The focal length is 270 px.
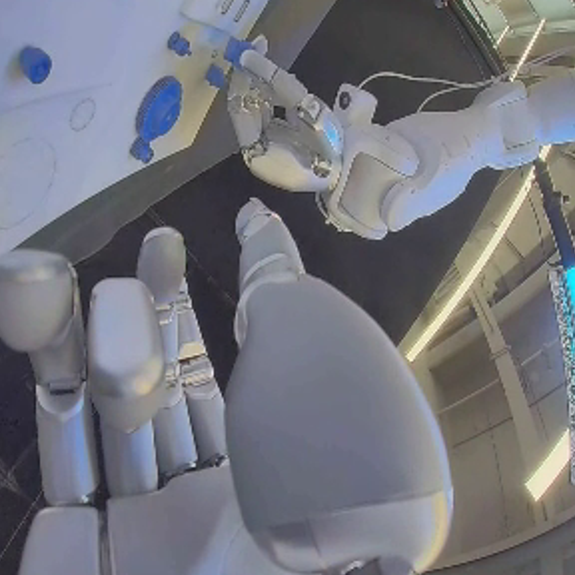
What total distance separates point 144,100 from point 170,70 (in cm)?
3.7

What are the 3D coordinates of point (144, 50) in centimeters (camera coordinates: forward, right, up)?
(16.4, -10.8, 15.6)

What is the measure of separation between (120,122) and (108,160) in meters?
0.04

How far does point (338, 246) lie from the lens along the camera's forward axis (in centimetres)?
111.9

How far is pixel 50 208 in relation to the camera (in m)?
0.17

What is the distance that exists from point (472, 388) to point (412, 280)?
1.74 metres

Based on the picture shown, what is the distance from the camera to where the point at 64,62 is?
98 mm

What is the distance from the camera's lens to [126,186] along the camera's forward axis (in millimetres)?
288

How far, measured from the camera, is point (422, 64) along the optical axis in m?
0.86

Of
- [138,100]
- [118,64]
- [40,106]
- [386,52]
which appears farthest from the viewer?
[386,52]

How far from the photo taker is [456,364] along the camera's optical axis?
92.95 inches

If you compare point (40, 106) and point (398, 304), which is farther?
point (398, 304)

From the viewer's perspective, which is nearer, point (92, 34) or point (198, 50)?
point (92, 34)

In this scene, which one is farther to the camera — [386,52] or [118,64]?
[386,52]

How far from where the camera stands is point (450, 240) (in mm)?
1169

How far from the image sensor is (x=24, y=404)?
41.9cm

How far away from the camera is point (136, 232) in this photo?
2.422 ft

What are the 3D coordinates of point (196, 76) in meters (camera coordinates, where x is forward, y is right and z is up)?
(0.273, -0.101, 0.204)

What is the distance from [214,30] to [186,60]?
0.137 ft

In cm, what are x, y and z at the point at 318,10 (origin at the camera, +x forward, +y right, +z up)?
(47.5, 8.5, 48.2)

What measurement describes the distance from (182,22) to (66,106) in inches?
4.70

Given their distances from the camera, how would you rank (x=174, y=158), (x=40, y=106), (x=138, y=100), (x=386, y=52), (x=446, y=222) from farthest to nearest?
(x=446, y=222) > (x=386, y=52) > (x=174, y=158) > (x=138, y=100) > (x=40, y=106)

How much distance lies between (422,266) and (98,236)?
1254mm
